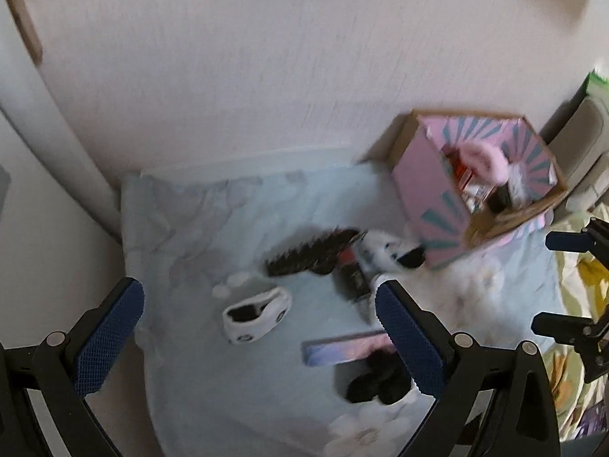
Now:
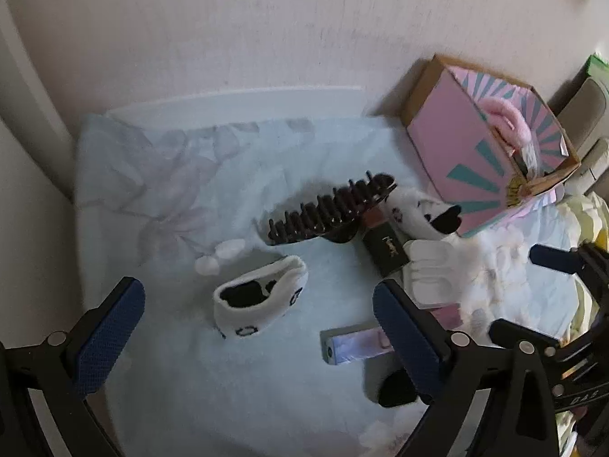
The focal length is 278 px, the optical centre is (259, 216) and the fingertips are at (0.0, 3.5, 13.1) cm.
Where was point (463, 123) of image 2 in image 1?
[431, 174]
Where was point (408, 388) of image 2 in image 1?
[370, 389]
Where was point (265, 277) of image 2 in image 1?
[259, 302]
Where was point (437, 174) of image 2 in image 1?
[414, 214]
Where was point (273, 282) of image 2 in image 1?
[264, 306]
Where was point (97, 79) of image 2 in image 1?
[131, 146]
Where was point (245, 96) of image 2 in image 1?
[250, 158]
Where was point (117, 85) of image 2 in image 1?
[148, 151]
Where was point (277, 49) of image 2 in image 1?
[272, 122]
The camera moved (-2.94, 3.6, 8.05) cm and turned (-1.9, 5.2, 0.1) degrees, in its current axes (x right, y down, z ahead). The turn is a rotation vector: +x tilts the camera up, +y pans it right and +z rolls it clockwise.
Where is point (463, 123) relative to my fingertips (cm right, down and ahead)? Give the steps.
Same point in image 1: (431, 174)
Lens distortion: too large to triangulate
Depth by eye ≈ 21.1 cm
Right of the camera ≈ 20.3 cm
Down from the camera ≈ -9.2 cm
From the fingertips = (right, down, depth) − fingertips = (20.3, -9.2, 21.1) − (0.0, 3.5, 13.1) = (20.3, -12.7, 8.0) cm
Between the fingers? no
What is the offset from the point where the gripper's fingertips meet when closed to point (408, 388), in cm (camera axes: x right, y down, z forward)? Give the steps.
Same point in image 1: (370, 389)
Lens distortion: too large to triangulate
Depth by eye ≈ 17.0 cm
Right of the camera ≈ 12.1 cm
Down from the camera ≈ 14.1 cm
From the fingertips = (right, down, depth) − fingertips = (12.1, 14.1, 17.0) − (0.0, 3.5, 13.1) = (12.1, 10.6, 3.9) cm
Between the fingers? no
